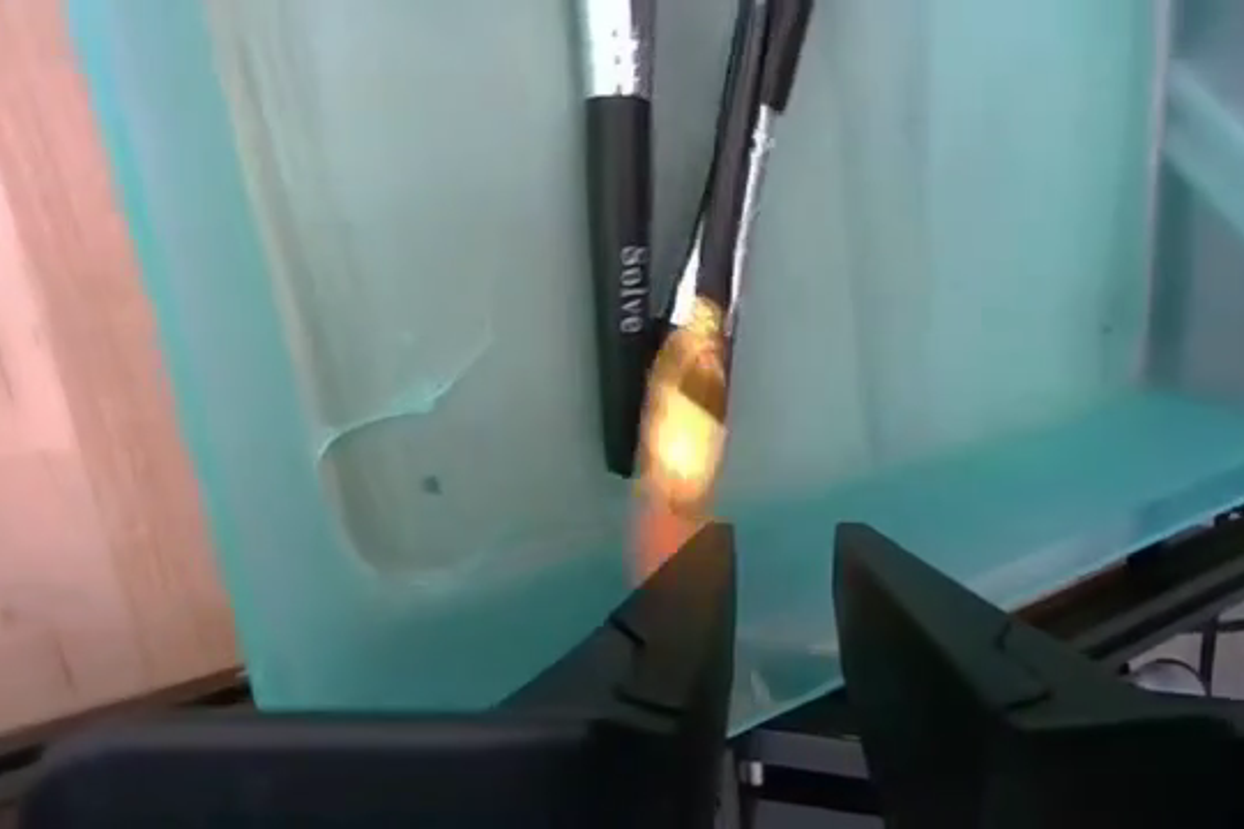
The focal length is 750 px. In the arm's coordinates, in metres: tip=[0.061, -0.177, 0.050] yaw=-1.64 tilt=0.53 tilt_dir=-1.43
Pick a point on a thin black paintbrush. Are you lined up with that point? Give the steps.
Thin black paintbrush: at (618, 367)
Spot straight below the gripper: (652, 466)
Offset right in the image ≈ -0.005 m
Offset up in the image ≈ 0.020 m
Image right, in the arm's axes = (cos(yaw), sin(yaw)) = (cos(-1.64), sin(-1.64)) = (-0.069, -0.998)
Image up, in the arm's axes = (-sin(yaw), cos(yaw)) = (0.998, -0.069)
Move = offset right × image right + offset up × image up = -0.005 × (-0.069, -0.998) + 0.020 × (0.998, -0.069) = (0.020, 0.004) m
New position = tip + move = (0.061, -0.177) + (0.020, 0.004) = (0.081, -0.173) m
Distance to move = √(0.020² + 0.004²) = 0.02040 m
Lined up (within 0.02 m)? 0.02040 ≥ 0.02, so no
